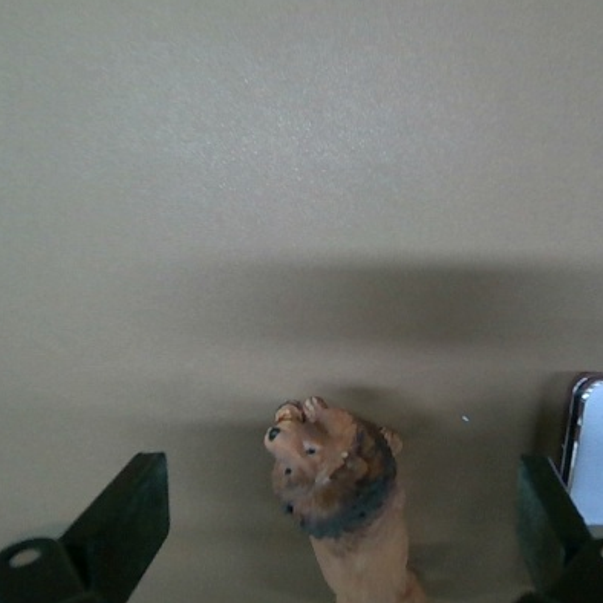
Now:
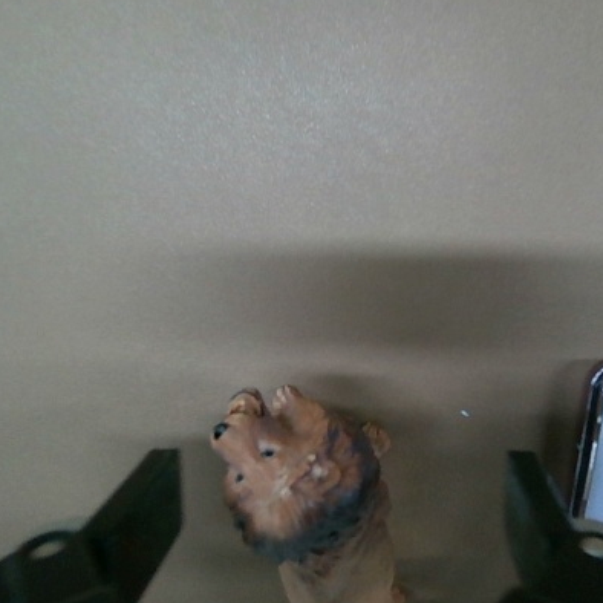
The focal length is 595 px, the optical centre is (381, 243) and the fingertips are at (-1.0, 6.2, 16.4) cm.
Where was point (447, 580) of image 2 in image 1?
[452, 564]
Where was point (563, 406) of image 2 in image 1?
[549, 411]
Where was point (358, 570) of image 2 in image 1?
[380, 547]
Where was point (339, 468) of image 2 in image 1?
[366, 462]
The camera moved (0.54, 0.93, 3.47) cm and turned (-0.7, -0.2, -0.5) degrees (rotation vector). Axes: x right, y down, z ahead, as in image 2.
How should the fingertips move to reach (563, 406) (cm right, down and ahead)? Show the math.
Match in image 1: (549, 411)
Lens distortion: small
Without the rotation = (549, 411) rotated by (0.7, 0.2, 0.5) degrees = (549, 405)
Disparity in x = 549 - 563 = -14 px
Pixels from centre = 549 - 381 = 168 px
Depth = (focal length * move right - pixels from centre * move ahead) / disparity = (595 * 0.54 - 168 * 3.47) / (-14) = (321.3 - 582.96) / (-14) = -261.66 / (-14) = 18.7 cm
Right of the camera = (x - centre x) * depth / focal length = (563 - 381) * 18.7 / 595 = 5.7 cm
Down from the camera = (y - centre y) * depth / focal length = (406 - 243) * 18.7 / 595 = 5.1 cm
Offset = (right, down, depth) - fingertips = (5.7, 5.1, 18.7) - (-1.0, 6.2, 16.4) = (6.7, -1.1, 2.3) cm
Would the fingertips close on that exact spot? no
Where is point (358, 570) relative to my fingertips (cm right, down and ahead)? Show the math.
Match in image 1: (380, 547)
Lens distortion: small
Without the rotation = (380, 547) rotated by (0.7, 0.2, 0.5) degrees = (379, 538)
Disparity in y = 538 - 570 = -32 px
Pixels from centre = 538 - 243 = 295 px
Depth = (focal length * move down - pixels from centre * move ahead) / disparity = (595 * 0.93 - 295 * 3.47) / (-32) = (553.35 - 1023.65) / (-32) = -470.3 / (-32) = 14.7 cm
Right of the camera = (x - centre x) * depth / focal length = (358 - 381) * 14.7 / 595 = -0.6 cm
Down from the camera = (y - centre y) * depth / focal length = (570 - 243) * 14.7 / 595 = 8.1 cm
Offset = (right, down, depth) - fingertips = (-0.6, 8.1, 14.7) - (-1.0, 6.2, 16.4) = (0.4, 1.9, -1.7) cm
Would the fingertips close on that exact spot? maybe
